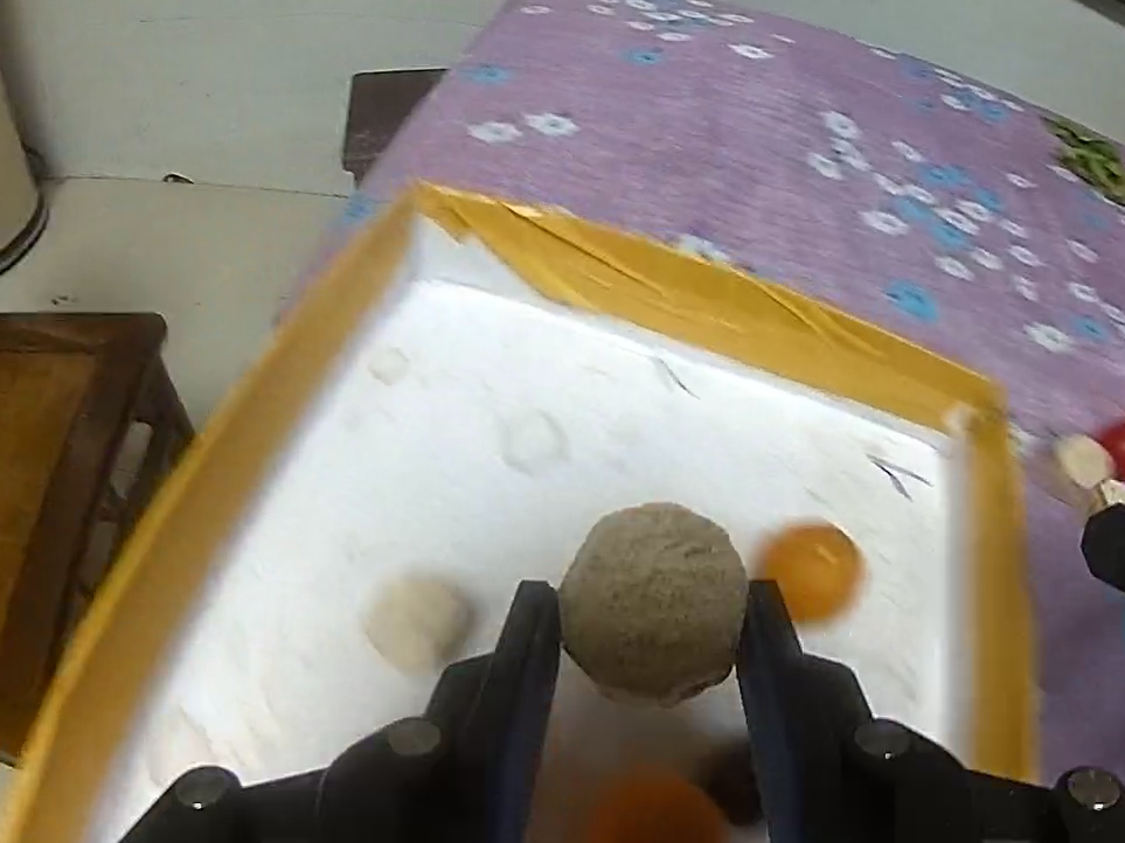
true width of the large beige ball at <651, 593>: 28 mm
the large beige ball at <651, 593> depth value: 104 mm
